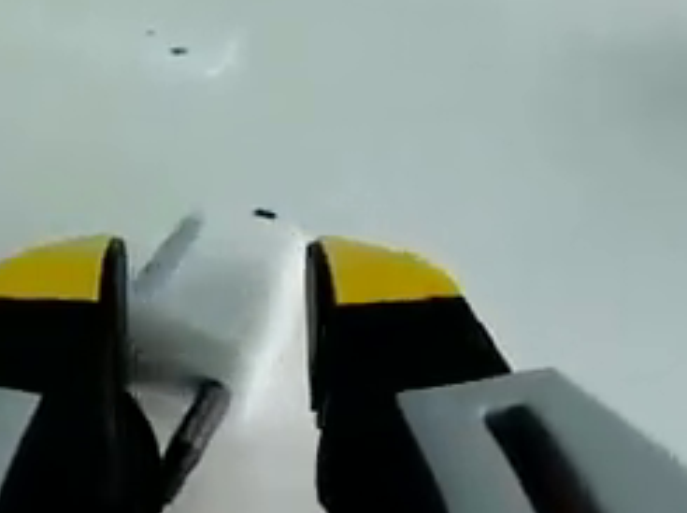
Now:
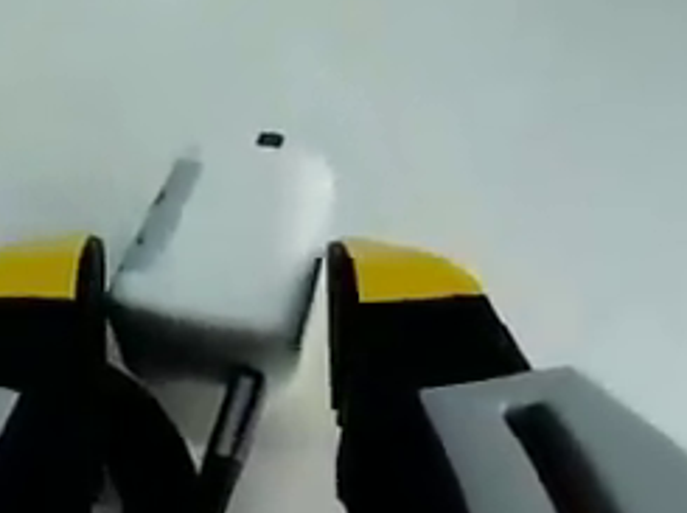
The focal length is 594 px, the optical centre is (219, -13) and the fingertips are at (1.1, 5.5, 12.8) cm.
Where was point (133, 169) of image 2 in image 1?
[141, 221]
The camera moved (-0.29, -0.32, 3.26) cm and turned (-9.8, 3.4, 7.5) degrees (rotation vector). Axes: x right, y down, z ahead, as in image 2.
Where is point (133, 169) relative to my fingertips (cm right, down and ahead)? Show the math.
Same point in image 1: (141, 221)
Lens distortion: too large to triangulate
Depth by eye ≈ 17.7 cm
Right of the camera ≈ -2.7 cm
Down from the camera ≈ 5.7 cm
From the fingertips = (right, down, depth) − fingertips = (-2.7, 5.7, 17.7) − (1.1, 5.5, 12.8) = (-3.8, 0.2, 4.9) cm
Between the fingers? no
